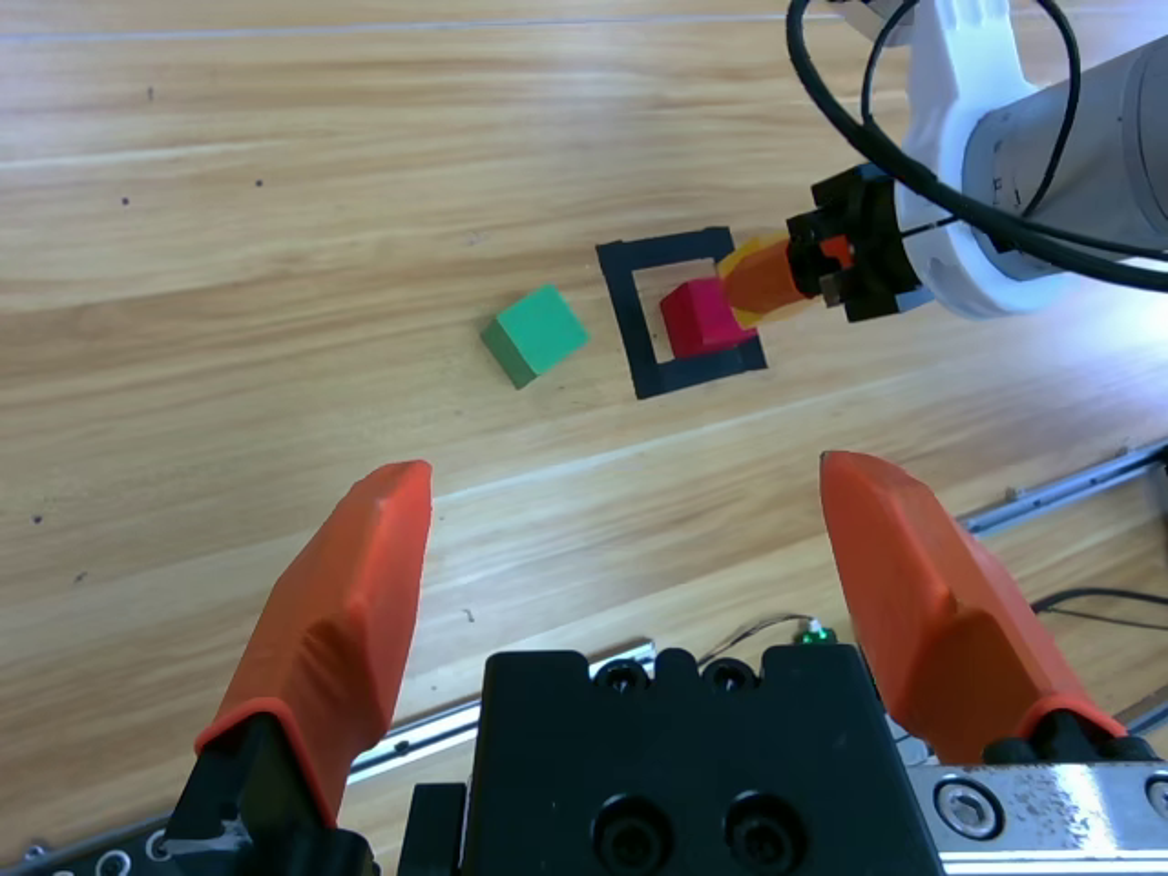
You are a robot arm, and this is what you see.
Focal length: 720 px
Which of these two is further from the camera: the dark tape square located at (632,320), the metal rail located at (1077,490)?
metal rail
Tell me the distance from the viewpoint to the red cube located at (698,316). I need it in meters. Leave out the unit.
0.432
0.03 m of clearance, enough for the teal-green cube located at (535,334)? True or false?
false
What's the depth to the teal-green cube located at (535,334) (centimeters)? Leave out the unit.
39.6
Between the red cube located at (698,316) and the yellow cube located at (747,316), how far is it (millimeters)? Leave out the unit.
42
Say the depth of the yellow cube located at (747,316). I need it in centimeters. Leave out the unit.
39.7
